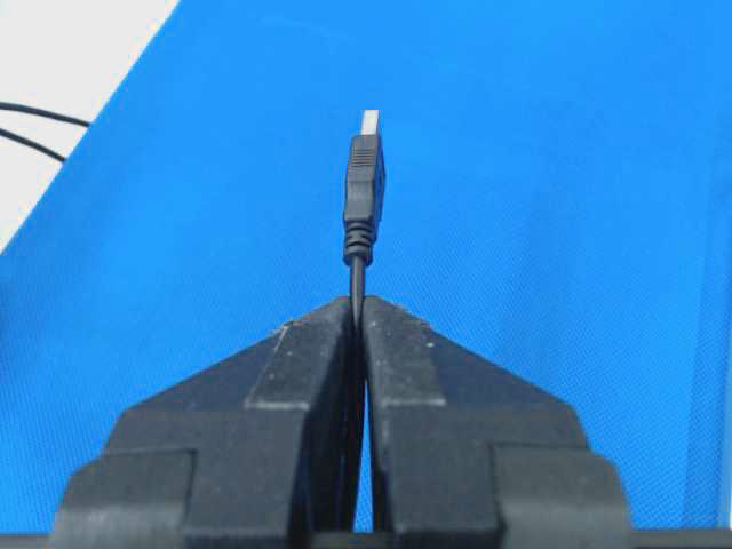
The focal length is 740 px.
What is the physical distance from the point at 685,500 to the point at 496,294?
86 mm

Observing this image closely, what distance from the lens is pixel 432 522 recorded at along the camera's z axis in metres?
0.065

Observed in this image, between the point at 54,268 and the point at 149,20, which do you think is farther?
the point at 149,20

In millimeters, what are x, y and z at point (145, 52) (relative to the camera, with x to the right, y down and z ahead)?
(-92, -100, 318)

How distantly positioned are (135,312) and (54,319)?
1.09 inches

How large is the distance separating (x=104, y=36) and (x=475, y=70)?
6.73 inches

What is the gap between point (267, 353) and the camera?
0.107 metres

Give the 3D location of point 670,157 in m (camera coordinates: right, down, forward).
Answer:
(0.119, -0.049, 0.286)

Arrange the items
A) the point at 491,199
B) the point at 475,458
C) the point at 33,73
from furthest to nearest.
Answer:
the point at 33,73 > the point at 491,199 > the point at 475,458

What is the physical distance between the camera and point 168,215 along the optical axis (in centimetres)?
27.5

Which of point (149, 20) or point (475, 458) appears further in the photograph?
point (149, 20)

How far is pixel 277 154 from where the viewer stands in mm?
289

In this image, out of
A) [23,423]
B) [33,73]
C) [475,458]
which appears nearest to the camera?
[475,458]

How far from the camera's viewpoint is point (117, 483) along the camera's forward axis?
69 mm

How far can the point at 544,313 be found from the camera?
0.831 feet

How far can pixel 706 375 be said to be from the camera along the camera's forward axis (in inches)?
9.36

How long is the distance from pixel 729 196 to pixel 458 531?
0.250 meters

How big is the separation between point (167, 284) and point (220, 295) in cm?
2.0

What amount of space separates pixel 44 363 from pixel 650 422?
0.647 ft

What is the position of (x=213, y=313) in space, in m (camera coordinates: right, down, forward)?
(-0.051, 0.010, 0.255)

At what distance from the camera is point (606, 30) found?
32.2cm

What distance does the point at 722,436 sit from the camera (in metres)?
0.223

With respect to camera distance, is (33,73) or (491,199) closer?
(491,199)
